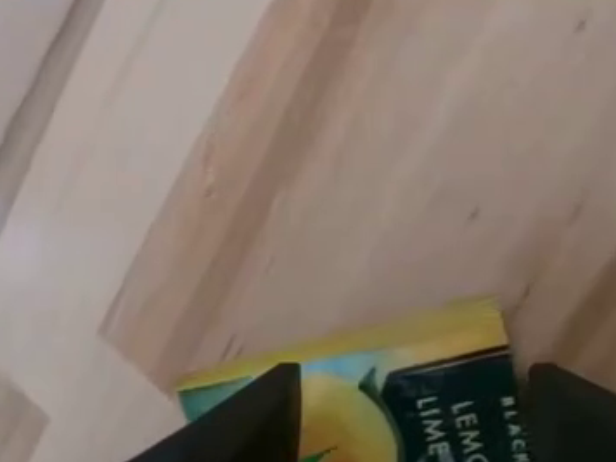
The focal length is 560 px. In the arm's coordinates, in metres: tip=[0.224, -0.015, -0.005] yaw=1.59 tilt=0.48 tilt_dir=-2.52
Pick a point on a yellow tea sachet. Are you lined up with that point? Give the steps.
Yellow tea sachet: pixel (390, 454)
Where the gripper would land: (422, 390)
Error right in the image ≈ -0.006 m
Error up in the image ≈ -0.013 m
Image right, in the arm's axes = (cos(yaw), sin(yaw)) = (cos(1.59), sin(1.59)) = (-0.019, 1.000)
Image up, in the arm's axes = (-sin(yaw), cos(yaw)) = (-1.000, -0.019)
Move = error right × image right + error up × image up = -0.006 × (-0.019, 1.000) + (-0.013) × (-1.000, -0.019) = (0.013, -0.006) m
Target = tip + move = (0.224, -0.015) + (0.013, -0.006) = (0.237, -0.021) m
Distance to move = √(0.013² + (-0.006)²) = 0.014 m
Lined up (within 0.02 m)? 0.014 < 0.02, so yes
